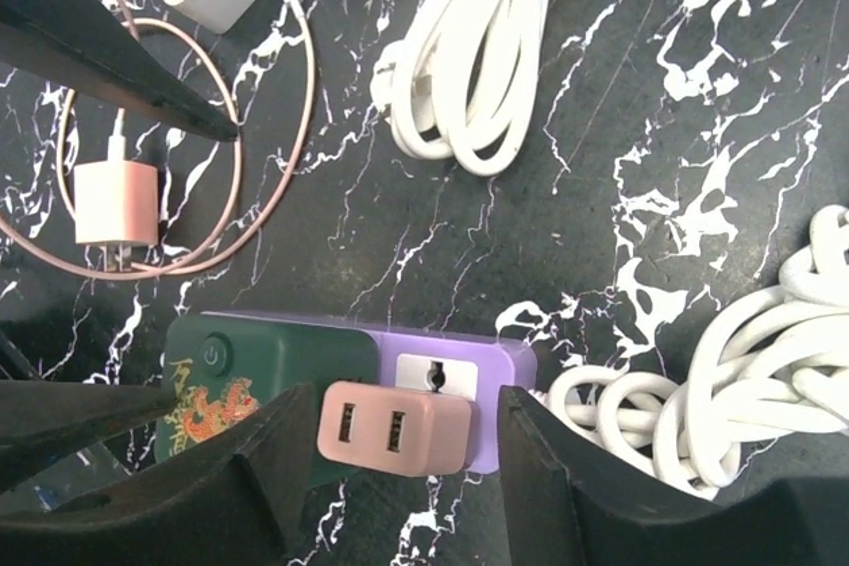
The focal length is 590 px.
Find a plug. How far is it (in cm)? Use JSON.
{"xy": [394, 431], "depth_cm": 18.1}
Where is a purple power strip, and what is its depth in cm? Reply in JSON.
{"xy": [501, 358], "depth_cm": 21.5}
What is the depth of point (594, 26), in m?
0.226
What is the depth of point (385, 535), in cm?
27.1
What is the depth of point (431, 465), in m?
0.181
